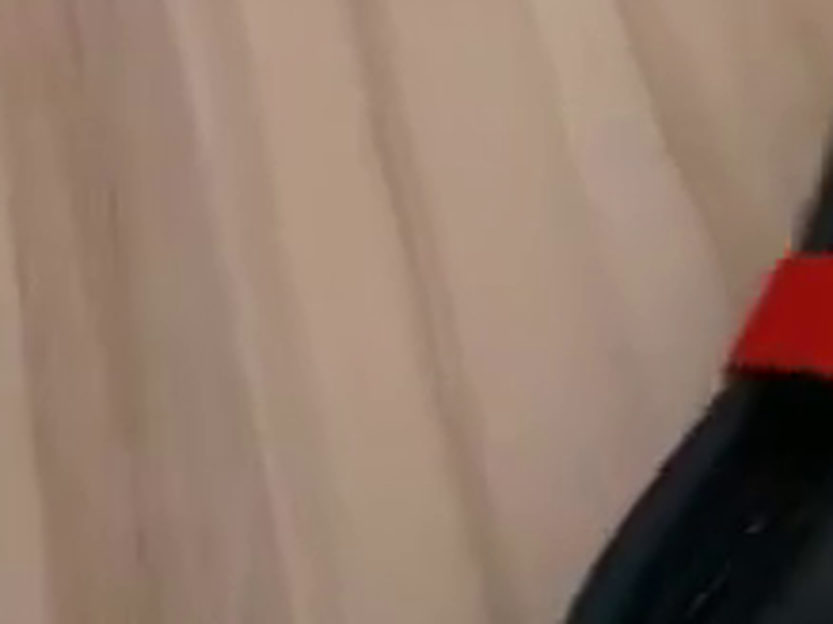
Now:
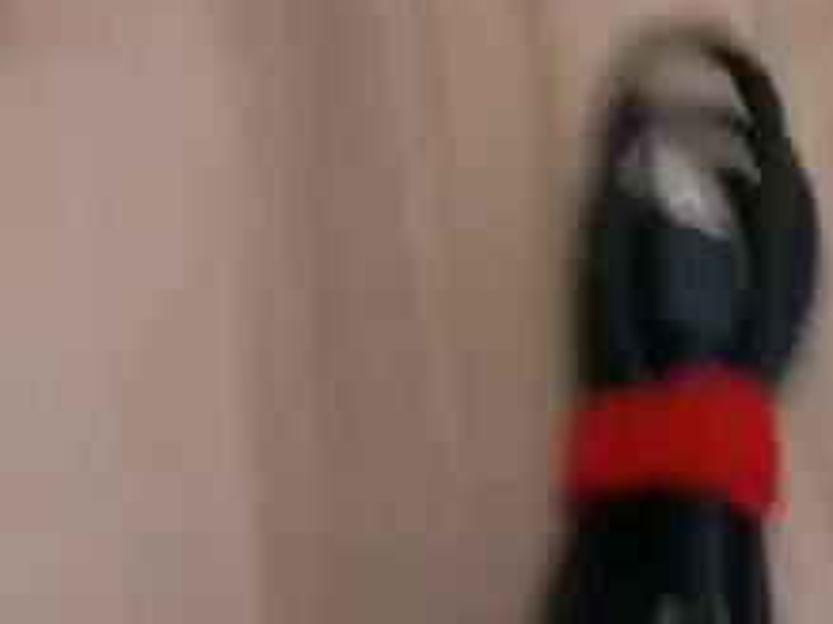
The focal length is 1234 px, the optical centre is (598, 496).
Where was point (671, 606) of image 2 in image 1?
moved
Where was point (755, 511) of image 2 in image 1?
moved
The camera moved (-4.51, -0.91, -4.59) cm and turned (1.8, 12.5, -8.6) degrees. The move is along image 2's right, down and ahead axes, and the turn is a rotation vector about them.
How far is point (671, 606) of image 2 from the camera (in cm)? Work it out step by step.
Match in image 1: it moved, so can't triangulate
Depth by eye ≈ 16.5 cm
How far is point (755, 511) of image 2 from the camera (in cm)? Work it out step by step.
Match in image 1: it moved, so can't triangulate
Depth by eye ≈ 16.8 cm
